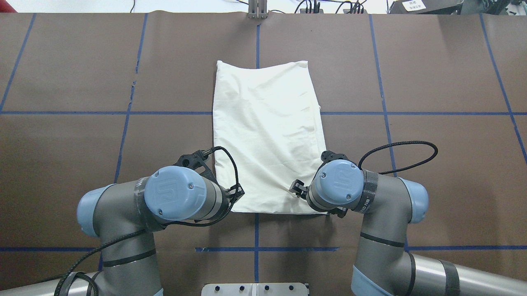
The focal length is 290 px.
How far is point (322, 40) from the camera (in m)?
1.005
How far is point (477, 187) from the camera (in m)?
0.823
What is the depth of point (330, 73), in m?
0.952
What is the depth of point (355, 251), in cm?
75.8
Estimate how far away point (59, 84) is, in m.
0.929
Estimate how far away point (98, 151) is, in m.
0.852
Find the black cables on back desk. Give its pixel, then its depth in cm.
(310, 5), 113.8 cm
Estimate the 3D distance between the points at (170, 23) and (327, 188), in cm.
86.4
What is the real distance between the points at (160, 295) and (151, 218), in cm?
12.3
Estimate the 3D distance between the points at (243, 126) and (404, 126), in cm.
49.8
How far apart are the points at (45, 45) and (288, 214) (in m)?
0.990
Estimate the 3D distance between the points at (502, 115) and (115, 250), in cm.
110.4
